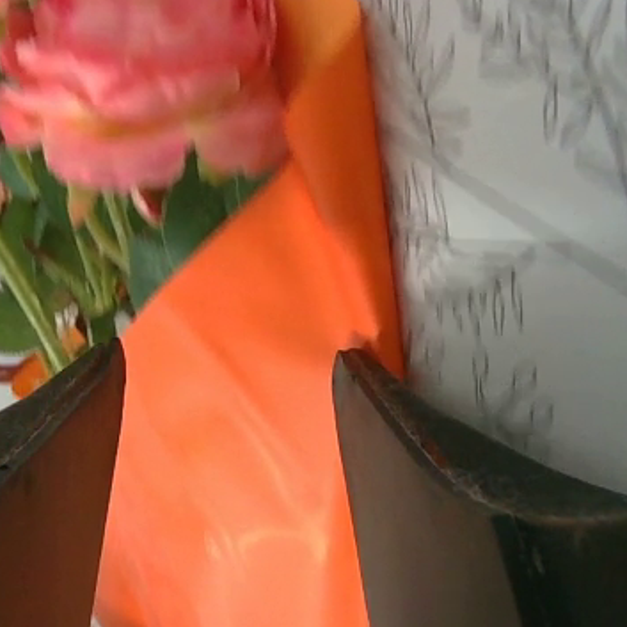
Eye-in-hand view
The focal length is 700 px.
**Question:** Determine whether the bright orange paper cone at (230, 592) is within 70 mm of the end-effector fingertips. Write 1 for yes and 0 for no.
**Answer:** 0

